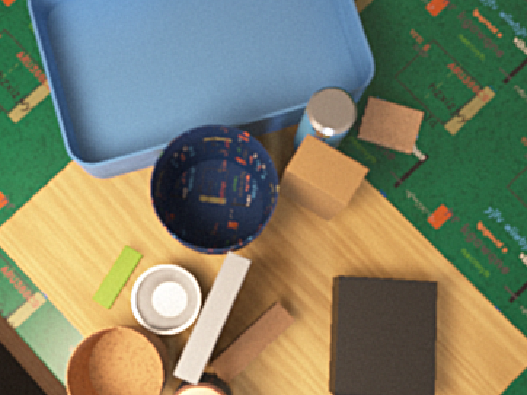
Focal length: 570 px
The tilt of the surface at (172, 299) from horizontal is 0°.
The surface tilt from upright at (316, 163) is 90°.
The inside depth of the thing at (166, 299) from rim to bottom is 41 mm.
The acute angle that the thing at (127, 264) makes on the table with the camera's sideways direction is 59°.
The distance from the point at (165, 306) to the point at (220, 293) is 185 mm.
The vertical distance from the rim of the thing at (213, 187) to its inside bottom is 116 mm.
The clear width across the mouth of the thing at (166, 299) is 75 mm.
